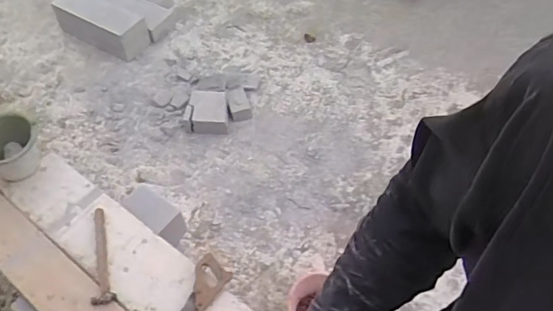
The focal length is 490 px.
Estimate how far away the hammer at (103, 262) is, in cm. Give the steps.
Edge pixels: (103, 209), (99, 305)
Real size across the line of sight ≈ 31.7 cm
Size in pixels = √((103 - 99)² + (305 - 209)²) = 96 px
Depth = focal length · real size / size in pixels = 490 · 31.7 / 96 = 161.8 cm
